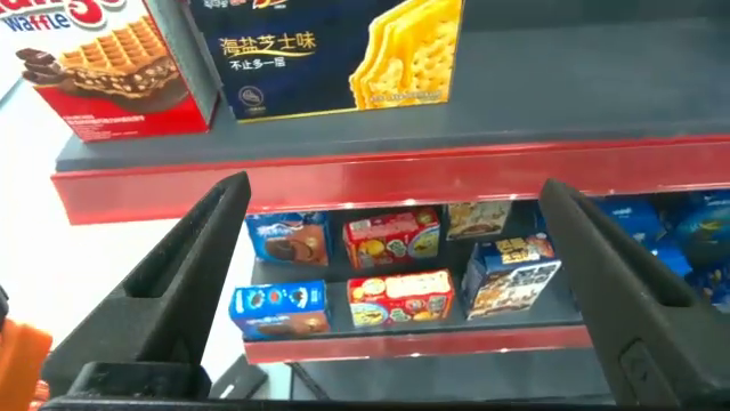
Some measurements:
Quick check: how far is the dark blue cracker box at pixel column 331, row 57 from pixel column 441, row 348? 51 centimeters
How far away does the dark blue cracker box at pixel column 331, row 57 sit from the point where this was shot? 23 centimeters
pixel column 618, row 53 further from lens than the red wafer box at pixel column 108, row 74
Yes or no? yes
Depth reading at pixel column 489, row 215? 61 centimeters
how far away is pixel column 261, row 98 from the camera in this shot 25 centimeters
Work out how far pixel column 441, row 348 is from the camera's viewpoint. 60 centimeters
